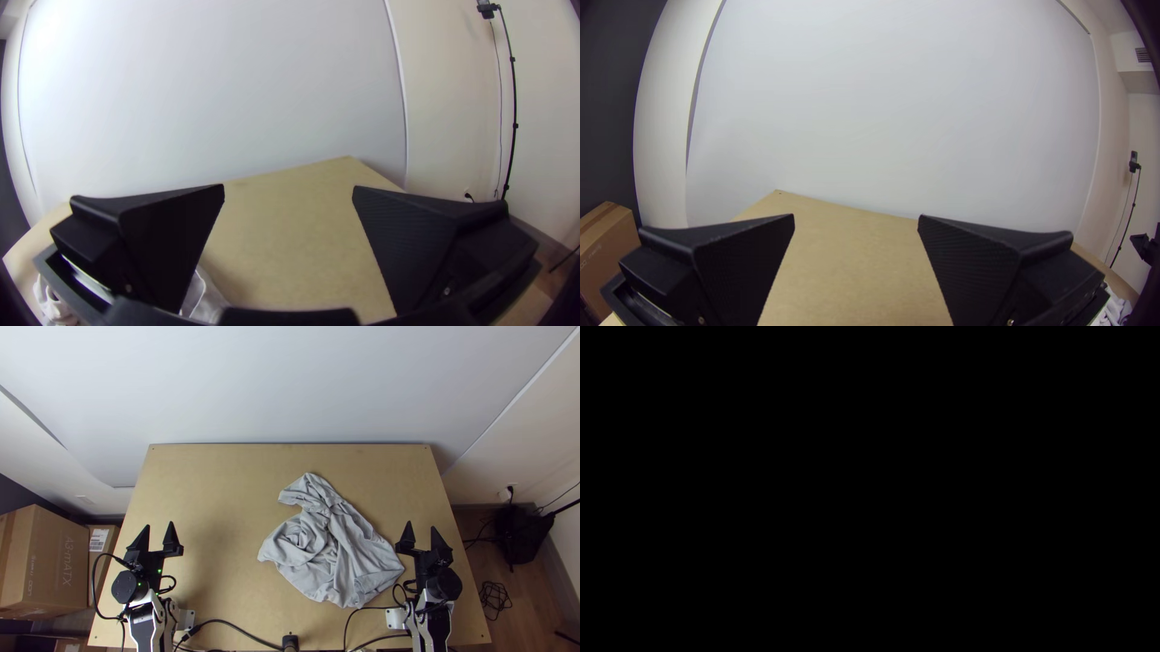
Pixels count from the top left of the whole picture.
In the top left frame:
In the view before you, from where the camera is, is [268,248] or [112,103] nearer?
[268,248]

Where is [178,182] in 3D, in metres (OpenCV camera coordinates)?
(-0.338, 0.136, 0.564)

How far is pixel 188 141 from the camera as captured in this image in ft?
1.81

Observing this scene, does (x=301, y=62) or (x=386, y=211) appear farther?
(x=301, y=62)

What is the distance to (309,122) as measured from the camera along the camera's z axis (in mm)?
606

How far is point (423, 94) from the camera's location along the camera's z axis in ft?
2.18

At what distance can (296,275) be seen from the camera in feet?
0.69

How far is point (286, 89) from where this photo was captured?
1.895 ft

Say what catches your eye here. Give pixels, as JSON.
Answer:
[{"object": "shirt", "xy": [204, 298]}]

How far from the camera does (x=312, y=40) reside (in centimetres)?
56.5

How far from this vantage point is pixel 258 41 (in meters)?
0.54

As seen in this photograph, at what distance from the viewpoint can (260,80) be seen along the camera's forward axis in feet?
1.84

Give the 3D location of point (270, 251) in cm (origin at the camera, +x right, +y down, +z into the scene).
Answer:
(-2.5, 16.0, 26.0)

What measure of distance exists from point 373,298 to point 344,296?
0.100ft

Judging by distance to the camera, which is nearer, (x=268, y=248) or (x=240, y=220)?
(x=268, y=248)

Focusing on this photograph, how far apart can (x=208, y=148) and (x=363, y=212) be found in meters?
0.54

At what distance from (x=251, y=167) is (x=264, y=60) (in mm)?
310

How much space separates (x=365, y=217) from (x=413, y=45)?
31.15 inches
